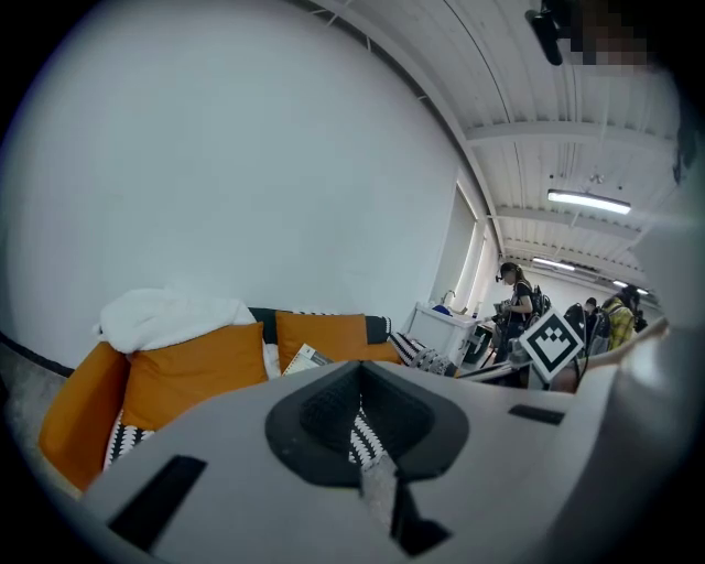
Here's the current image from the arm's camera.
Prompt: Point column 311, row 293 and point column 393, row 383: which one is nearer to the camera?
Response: Point column 393, row 383

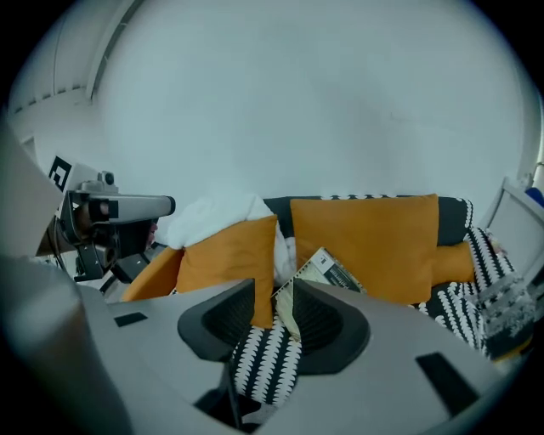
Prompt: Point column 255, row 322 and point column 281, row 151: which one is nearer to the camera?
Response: Point column 255, row 322

